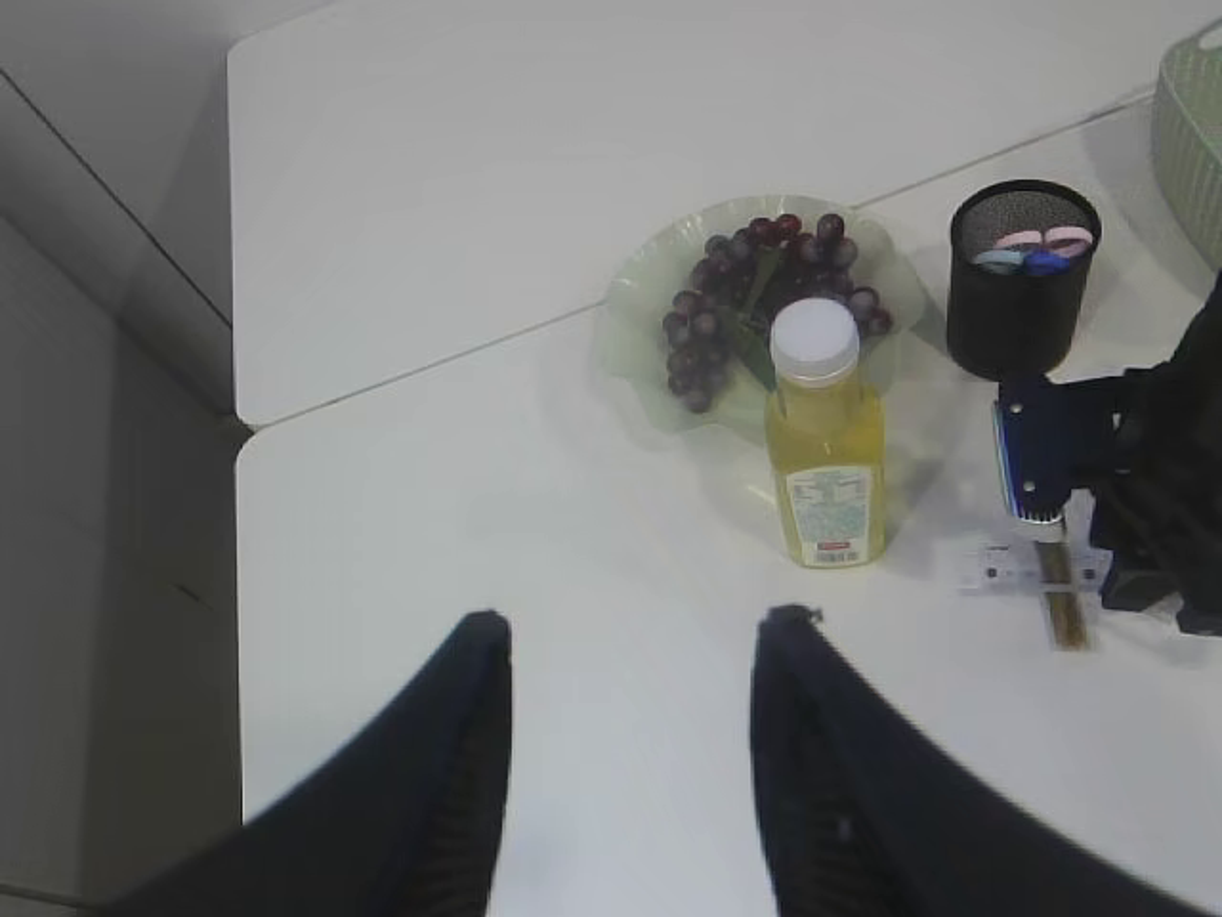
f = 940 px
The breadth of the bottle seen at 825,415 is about 6 centimetres.
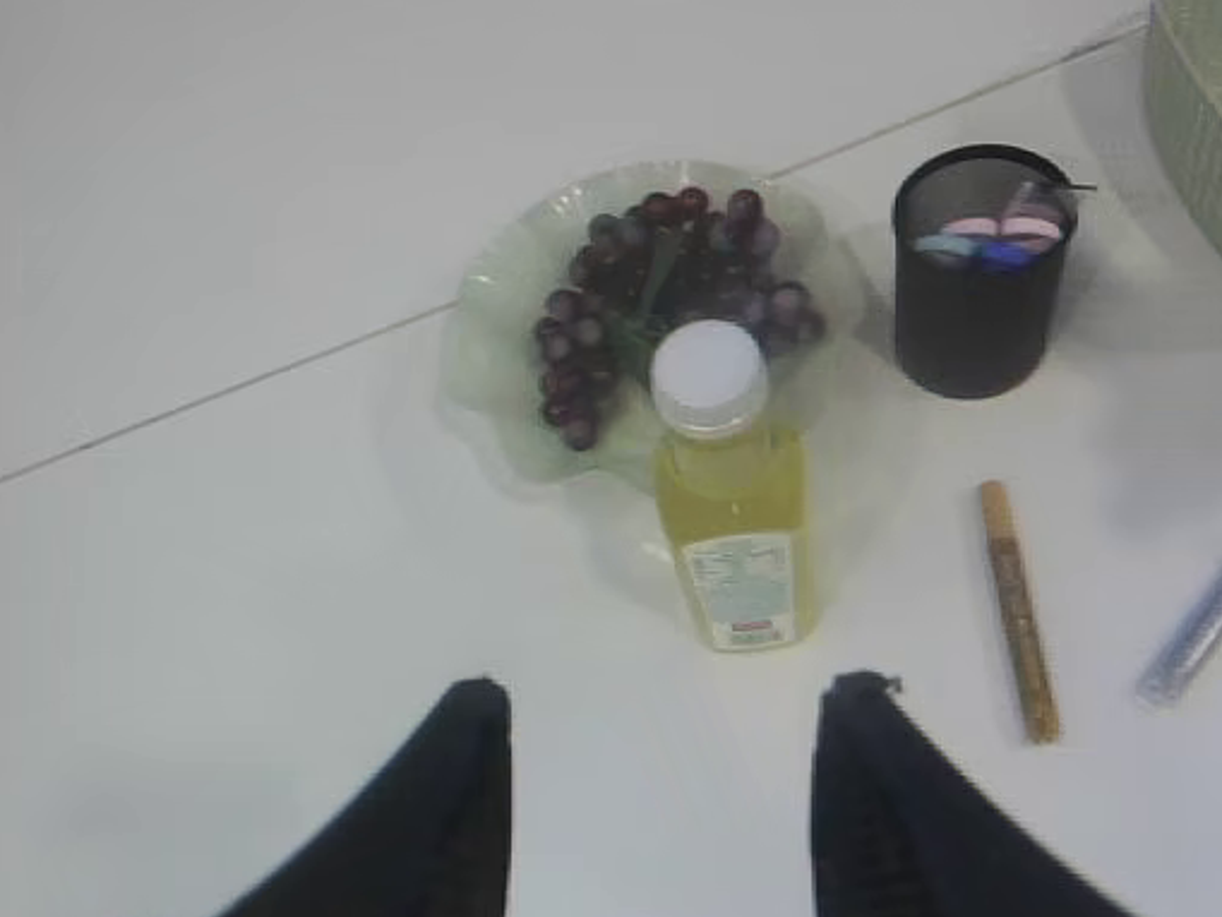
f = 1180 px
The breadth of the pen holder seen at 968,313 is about 7 centimetres.
